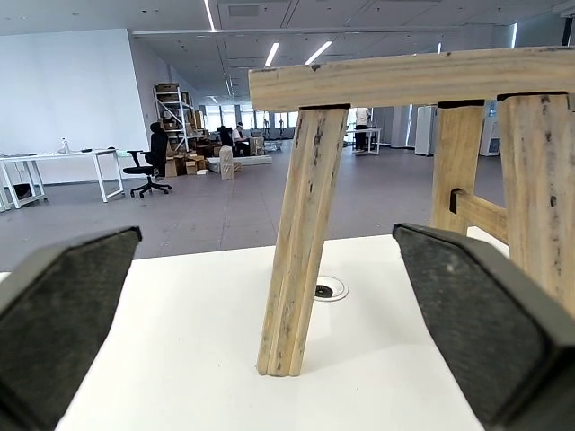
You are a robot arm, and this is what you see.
How far is the spot at x=348, y=394 from where the picture was taken? 0.210 m.
camera to the spot at x=280, y=385 distance pls 0.220 m.
What distance is the spot at x=314, y=69 from the camera at? 0.168 m.
Depth reading at the legs at x=301, y=242? 0.206 m.
Give the depth of the spot at x=73, y=278 relative to the camera. 0.064 m.
Is the camera closer to the spot at x=328, y=97 than to the spot at x=425, y=290? No.
Find the distance between the spot at x=278, y=417 and the camera. 0.194 m.
